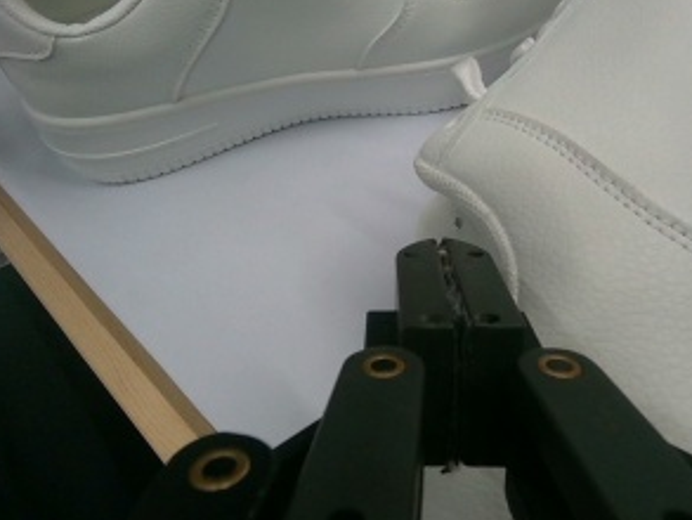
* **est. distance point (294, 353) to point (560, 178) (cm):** 12.6
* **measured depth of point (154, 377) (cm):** 19.4
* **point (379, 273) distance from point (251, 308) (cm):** 5.2
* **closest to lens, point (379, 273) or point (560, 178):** point (560, 178)
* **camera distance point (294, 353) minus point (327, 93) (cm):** -5.1
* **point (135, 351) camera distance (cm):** 20.2
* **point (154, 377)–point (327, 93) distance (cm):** 14.3
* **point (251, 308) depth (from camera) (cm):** 20.5
